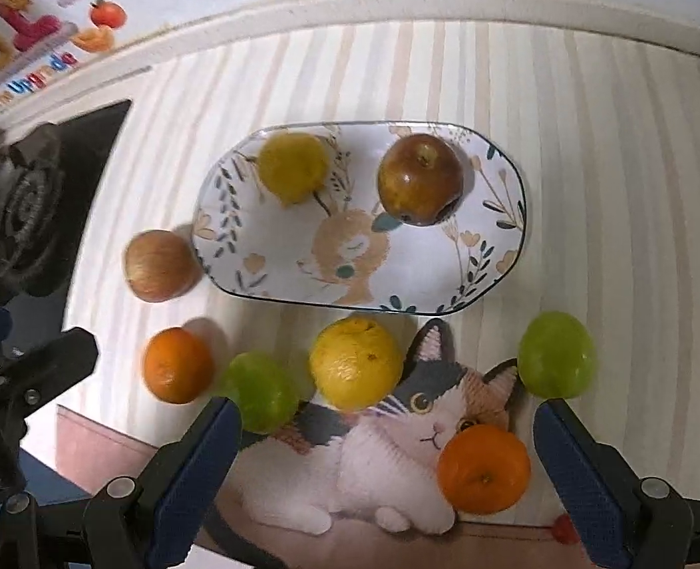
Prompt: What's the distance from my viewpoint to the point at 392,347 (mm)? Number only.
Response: 262

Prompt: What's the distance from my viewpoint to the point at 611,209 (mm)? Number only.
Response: 285

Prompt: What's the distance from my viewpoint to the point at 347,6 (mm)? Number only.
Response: 379

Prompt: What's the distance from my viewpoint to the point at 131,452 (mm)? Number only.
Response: 347

